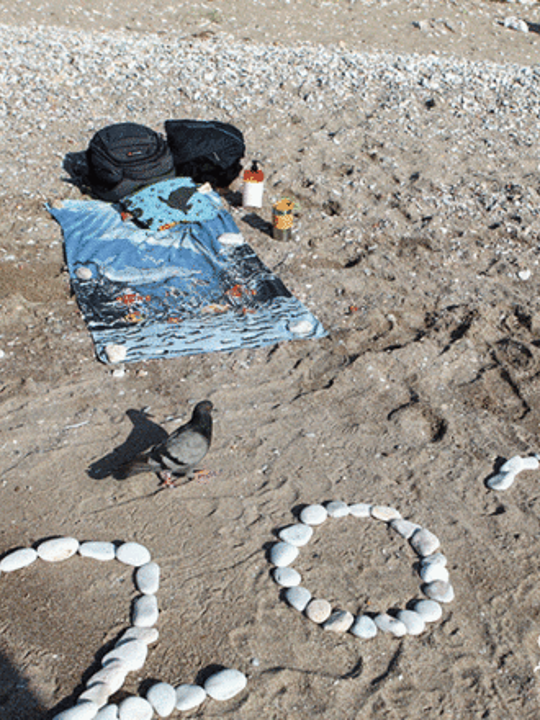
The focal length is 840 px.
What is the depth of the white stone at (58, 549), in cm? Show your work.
Edge pixels: (36, 551), (79, 544)
Real span ≈ 19.6 cm
Apparent span = √((79 - 36)² + (551 - 544)²) = 44 px
Distance = focal length × real span / apparent span = 840 × 19.6 / 44 = 374.2 cm
